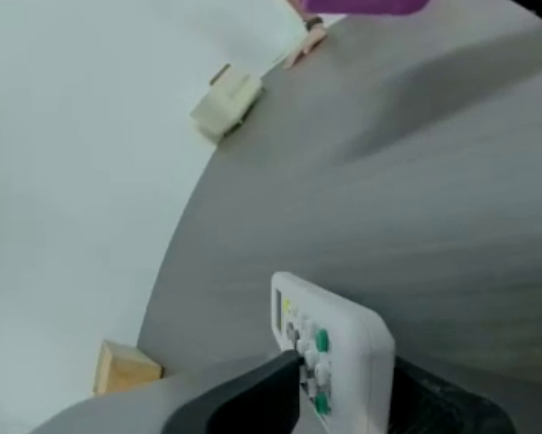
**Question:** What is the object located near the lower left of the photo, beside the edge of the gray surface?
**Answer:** It appears to be a light-brown wooden block.

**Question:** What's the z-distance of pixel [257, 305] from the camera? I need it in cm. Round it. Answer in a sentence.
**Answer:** That's 22 cm.

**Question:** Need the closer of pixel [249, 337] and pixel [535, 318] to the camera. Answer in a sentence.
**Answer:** The nearer one is pixel [535, 318].

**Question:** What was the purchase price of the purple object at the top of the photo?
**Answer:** Cannot be determined from the photo.

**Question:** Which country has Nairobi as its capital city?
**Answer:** Kenya

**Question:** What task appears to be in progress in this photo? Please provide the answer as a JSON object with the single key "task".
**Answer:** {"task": "grasping or holding a white remote control with a gripper"}

